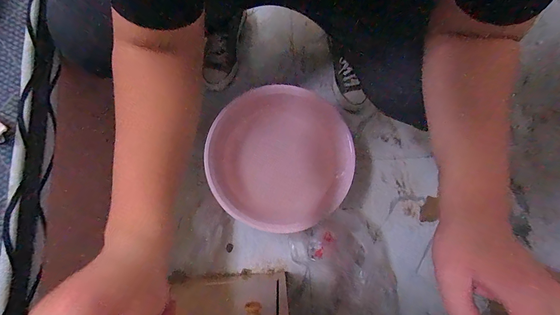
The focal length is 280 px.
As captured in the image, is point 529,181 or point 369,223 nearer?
point 529,181

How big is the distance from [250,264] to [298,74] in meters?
0.57

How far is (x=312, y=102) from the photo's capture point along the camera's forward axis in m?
0.83

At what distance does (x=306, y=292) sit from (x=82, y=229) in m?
0.52

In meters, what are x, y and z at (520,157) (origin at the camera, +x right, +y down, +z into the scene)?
(0.517, 0.000, 0.598)

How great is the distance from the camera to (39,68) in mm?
433

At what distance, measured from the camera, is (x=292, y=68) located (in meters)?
0.87

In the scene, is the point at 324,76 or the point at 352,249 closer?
the point at 352,249

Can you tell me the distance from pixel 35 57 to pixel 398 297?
904mm

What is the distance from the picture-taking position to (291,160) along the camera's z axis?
2.597 ft

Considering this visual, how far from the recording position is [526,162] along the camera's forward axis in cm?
58.8

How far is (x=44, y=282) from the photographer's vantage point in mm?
414

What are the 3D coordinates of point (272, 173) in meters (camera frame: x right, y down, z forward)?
(-0.020, 0.043, 0.778)

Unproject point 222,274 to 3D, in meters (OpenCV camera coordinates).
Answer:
(-0.149, 0.304, 0.725)

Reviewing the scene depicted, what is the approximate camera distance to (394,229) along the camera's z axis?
0.77 m

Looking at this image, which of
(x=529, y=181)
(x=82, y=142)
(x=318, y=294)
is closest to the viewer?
(x=82, y=142)

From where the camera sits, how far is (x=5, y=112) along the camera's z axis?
1.319 ft

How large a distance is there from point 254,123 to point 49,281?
55.9 cm

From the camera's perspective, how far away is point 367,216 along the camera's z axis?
76.2 centimetres

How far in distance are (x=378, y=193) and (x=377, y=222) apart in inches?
3.21

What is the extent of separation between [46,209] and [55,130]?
0.411ft

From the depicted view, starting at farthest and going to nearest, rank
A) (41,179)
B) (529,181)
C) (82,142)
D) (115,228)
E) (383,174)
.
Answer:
(383,174), (529,181), (82,142), (41,179), (115,228)

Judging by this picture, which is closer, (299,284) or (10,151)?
(10,151)
